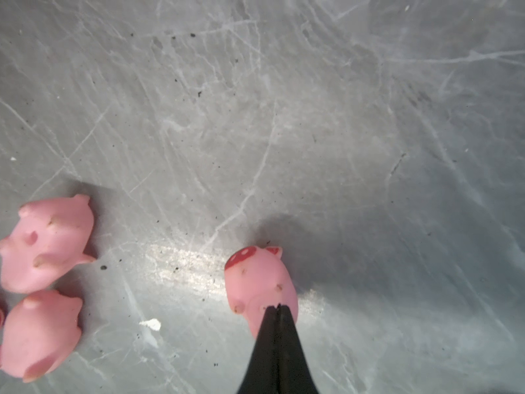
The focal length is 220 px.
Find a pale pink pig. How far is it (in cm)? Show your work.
Position in the image: (40, 252)
Endpoints: (39, 201), (52, 282)
Size in the image = sqrt((52 - 39)^2 + (282 - 201)^2) = 82 px
Physical size: about 4.0 cm
Depth = focal length * physical size / size in the image = 220 * 4.0 / 82 = 10.7 cm
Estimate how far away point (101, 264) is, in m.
0.14
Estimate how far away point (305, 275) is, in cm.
12.9
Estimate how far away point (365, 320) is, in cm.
12.9
